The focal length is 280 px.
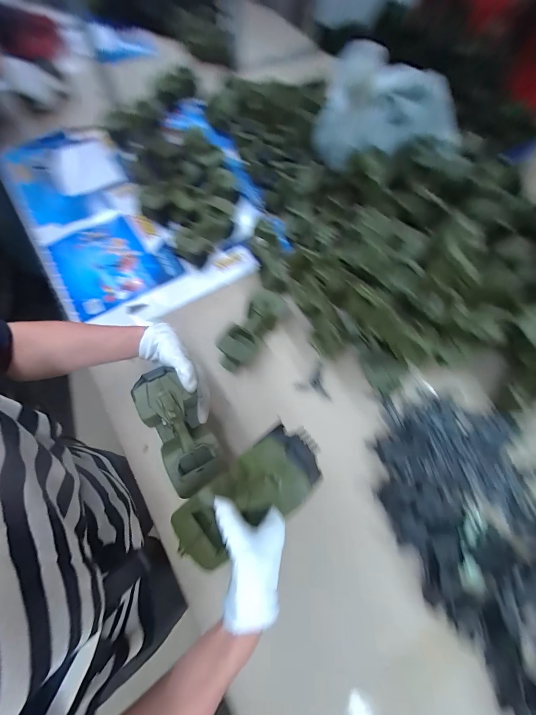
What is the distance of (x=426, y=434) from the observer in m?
0.532

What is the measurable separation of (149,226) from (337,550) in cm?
83.6

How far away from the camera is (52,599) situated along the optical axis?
19.3 centimetres

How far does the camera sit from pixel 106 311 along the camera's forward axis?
628mm

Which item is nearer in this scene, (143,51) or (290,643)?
(290,643)

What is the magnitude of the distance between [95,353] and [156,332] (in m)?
0.089

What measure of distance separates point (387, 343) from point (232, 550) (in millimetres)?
412

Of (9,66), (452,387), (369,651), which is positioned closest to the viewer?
(369,651)

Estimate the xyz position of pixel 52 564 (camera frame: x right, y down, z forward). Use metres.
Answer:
(-0.158, 0.151, 0.205)

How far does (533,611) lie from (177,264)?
3.004 feet

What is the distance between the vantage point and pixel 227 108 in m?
0.831

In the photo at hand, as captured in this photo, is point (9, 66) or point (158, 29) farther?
point (158, 29)

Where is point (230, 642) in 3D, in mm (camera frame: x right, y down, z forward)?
(-36, 272, 268)

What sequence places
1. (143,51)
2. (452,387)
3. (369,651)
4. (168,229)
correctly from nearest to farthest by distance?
(369,651), (452,387), (168,229), (143,51)

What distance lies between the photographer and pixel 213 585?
0.442 m

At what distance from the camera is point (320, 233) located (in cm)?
65.2

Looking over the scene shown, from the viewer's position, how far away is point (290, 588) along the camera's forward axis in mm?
518

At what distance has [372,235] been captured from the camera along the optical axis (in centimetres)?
58.4

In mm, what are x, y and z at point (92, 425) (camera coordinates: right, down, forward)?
(-396, 154, 635)

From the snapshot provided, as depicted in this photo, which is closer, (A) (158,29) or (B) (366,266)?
(B) (366,266)

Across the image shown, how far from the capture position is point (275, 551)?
12.51 inches

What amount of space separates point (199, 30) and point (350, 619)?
5.580 ft

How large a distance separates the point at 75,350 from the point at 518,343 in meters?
0.735
